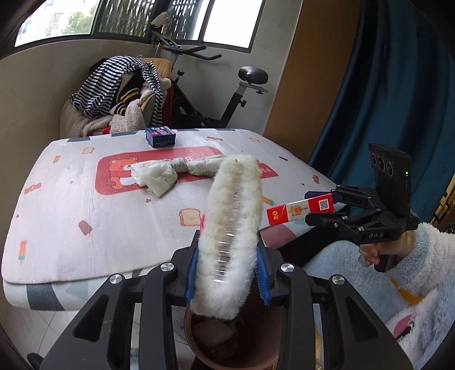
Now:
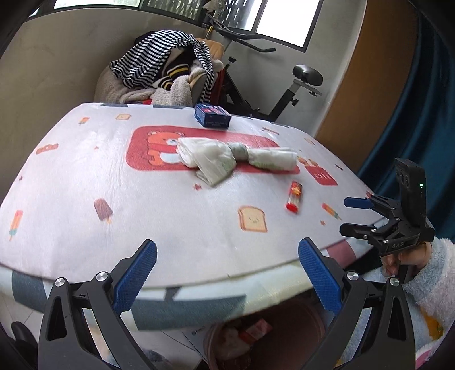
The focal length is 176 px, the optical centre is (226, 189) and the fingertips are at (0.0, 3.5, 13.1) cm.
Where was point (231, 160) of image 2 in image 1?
[173, 174]
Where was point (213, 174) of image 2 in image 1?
[158, 189]
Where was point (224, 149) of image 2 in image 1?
[166, 167]
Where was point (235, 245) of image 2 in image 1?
[176, 238]
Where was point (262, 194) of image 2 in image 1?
[199, 197]
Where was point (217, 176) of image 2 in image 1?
[162, 189]
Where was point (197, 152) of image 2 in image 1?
[144, 174]
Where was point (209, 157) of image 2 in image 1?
[154, 176]
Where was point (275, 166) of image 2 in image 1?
[211, 172]
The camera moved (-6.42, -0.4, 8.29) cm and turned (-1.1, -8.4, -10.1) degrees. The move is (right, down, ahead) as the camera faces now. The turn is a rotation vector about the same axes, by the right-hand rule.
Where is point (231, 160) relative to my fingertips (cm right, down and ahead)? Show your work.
Same point in image 1: (173, 174)
Lens distortion: too large to triangulate
Estimated depth ~ 30.4 cm
Right of the camera = (x - centre x) * depth / focal length = (231 - 226) * 30.4 / 176 = 0.9 cm
Down from the camera = (y - centre y) * depth / focal length = (160 - 189) * 30.4 / 176 = -5.0 cm
Offset = (right, down, depth) - fingertips = (0.9, -5.0, 30.4) - (0.0, 3.5, 13.1) = (0.9, -8.5, 17.3) cm
Is that point where the fingertips would close? no
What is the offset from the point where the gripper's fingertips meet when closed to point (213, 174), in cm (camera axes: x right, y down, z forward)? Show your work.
Same point in image 1: (158, 189)
Lens distortion: too large to triangulate
Estimated depth ~ 27.1 cm
Right of the camera = (x - centre x) * depth / focal length = (213 - 226) * 27.1 / 176 = -2.0 cm
Down from the camera = (y - centre y) * depth / focal length = (174 - 189) * 27.1 / 176 = -2.3 cm
Offset = (right, down, depth) - fingertips = (-2.0, -2.3, 27.1) - (0.0, 3.5, 13.1) = (-2.0, -5.8, 14.0) cm
Is that point where the fingertips would close? no
